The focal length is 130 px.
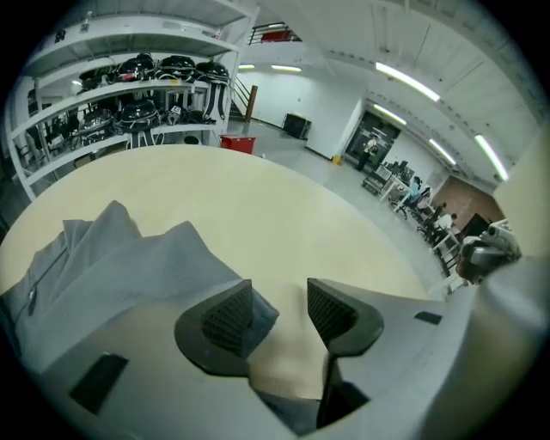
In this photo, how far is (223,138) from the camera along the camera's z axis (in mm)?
1158

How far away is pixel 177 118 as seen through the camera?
812 mm

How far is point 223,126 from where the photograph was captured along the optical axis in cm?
119.4
